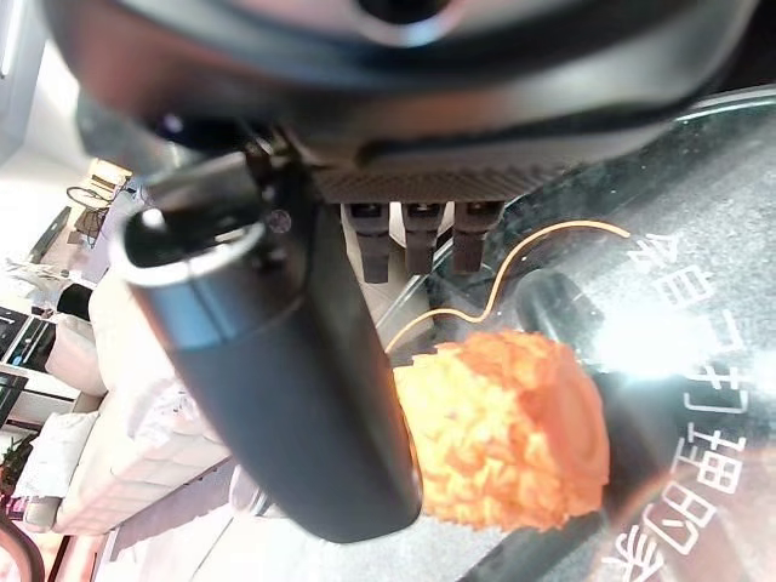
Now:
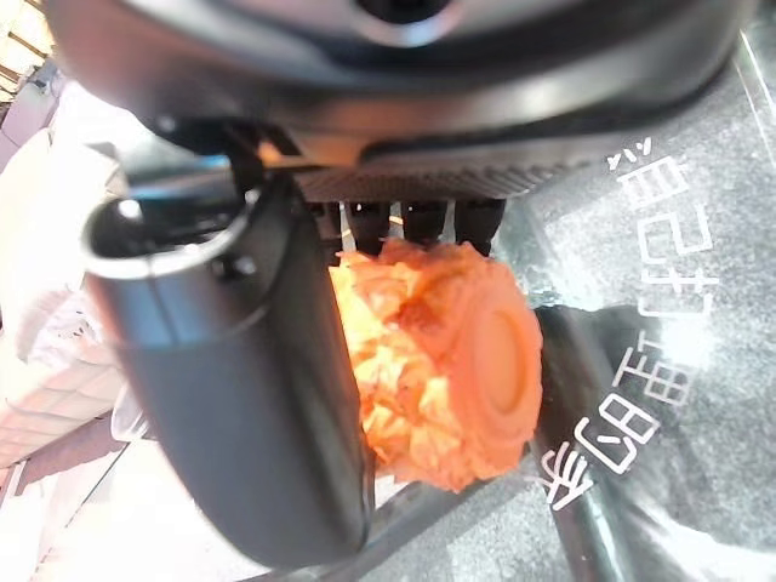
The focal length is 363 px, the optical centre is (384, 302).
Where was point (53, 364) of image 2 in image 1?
[158, 438]
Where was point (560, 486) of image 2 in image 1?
[635, 566]
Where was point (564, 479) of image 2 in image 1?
[637, 560]
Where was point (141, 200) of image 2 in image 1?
on the gripper
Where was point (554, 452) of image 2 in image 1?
[626, 535]
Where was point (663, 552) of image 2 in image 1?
out of view
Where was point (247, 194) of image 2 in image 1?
on the gripper
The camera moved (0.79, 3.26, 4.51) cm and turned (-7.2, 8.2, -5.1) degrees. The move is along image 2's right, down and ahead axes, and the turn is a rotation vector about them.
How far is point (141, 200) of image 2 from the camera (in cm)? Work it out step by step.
In image 1: it moves with the camera, so can't triangulate
Depth by eye ≈ 4.7 cm
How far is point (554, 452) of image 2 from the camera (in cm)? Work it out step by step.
In image 1: (626, 535)
Lens distortion: small
Without the rotation = (626, 535) rotated by (7.2, -8.2, 5.1) degrees = (528, 477)
Shift in x = 528 − 554 = -26 px
Pixels from centre = 528 − 384 = 144 px
Depth = (focal length × move right − pixels from centre × move ahead) ÷ shift = (363 × 0.79 − 144 × 4.51) ÷ (-26) = (286.77 − 649.44) ÷ (-26) = -362.67 ÷ (-26) = 13.9 cm
